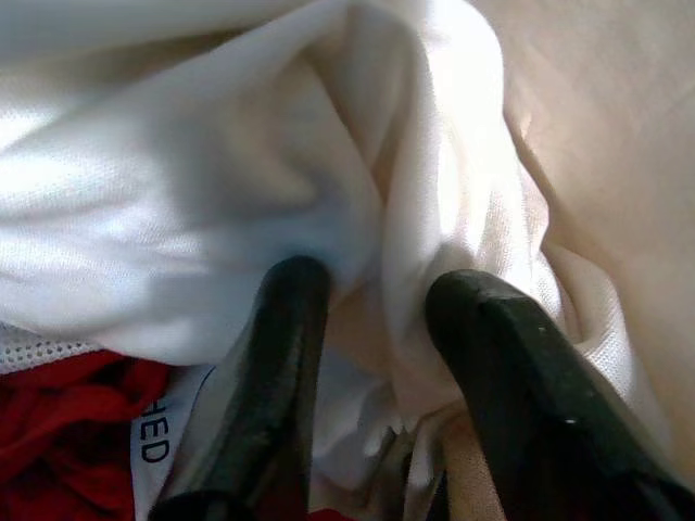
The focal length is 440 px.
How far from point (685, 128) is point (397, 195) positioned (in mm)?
79

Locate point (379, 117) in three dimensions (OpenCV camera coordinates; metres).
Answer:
(0.007, -0.030, 0.093)

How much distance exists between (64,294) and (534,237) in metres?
0.126

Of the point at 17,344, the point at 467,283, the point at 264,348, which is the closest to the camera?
the point at 264,348

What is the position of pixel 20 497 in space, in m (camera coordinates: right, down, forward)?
(-0.096, 0.069, 0.128)

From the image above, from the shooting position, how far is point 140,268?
102 millimetres

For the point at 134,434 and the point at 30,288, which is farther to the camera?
the point at 134,434

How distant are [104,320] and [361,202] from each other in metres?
0.071

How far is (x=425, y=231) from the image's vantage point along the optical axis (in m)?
0.094

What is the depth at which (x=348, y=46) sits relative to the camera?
86mm

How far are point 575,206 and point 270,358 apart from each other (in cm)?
11.8

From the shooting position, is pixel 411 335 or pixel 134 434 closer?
pixel 411 335

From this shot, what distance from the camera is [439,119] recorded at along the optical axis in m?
0.092

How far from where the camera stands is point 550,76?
0.121m

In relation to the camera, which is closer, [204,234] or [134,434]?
[204,234]

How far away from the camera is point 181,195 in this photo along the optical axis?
0.090 metres

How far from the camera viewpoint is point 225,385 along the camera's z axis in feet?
0.202

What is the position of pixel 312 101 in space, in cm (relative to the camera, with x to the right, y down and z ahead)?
(-0.7, -3.2, 8.9)

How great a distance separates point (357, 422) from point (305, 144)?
81 mm

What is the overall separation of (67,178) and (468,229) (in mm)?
84

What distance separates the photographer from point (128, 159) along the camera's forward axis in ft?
0.275

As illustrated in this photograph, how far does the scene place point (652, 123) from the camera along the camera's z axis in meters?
0.115

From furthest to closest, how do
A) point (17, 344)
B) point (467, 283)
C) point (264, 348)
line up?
1. point (17, 344)
2. point (467, 283)
3. point (264, 348)
